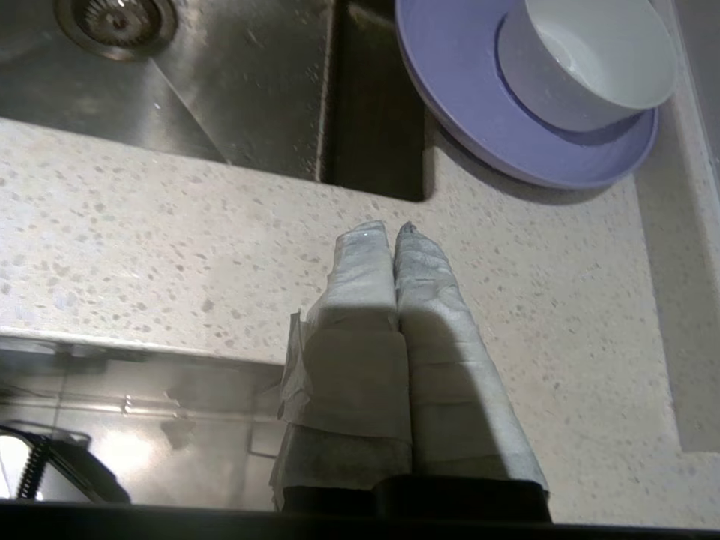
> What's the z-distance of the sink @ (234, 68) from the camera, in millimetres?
529 millimetres
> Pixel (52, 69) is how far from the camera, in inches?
18.3 inches
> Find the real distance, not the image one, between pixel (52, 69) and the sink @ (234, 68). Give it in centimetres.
17.9 centimetres
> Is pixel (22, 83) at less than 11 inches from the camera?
No
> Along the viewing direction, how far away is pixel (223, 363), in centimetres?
21.8 centimetres
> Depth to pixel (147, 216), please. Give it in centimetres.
21.7 centimetres
